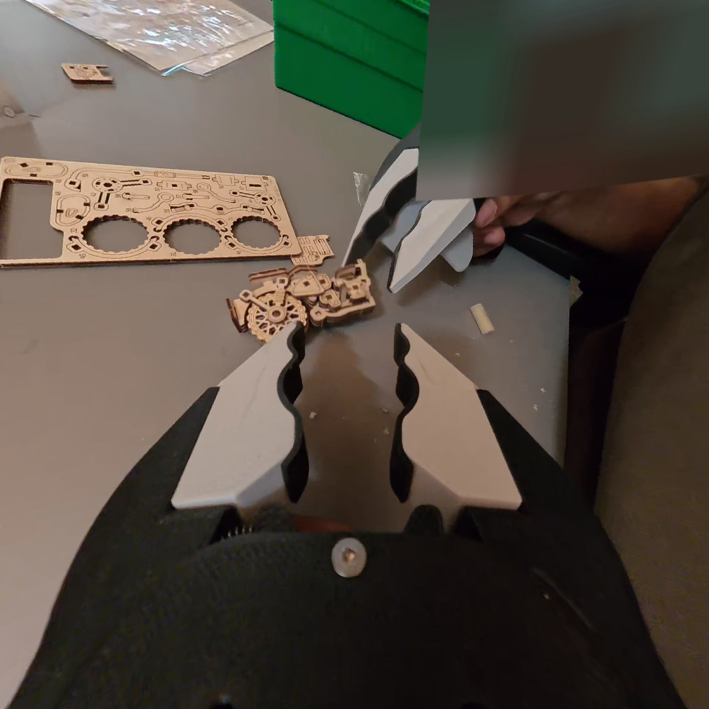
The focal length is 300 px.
What depth does the camera see the surface at <43, 504> at in cm? 11.8
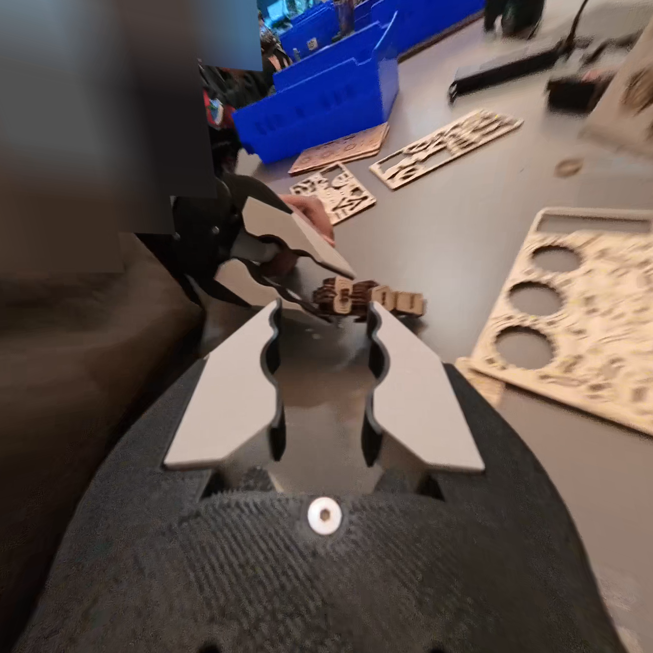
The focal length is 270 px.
What depth does the camera see the surface at <243, 279> at in cm? 21.3
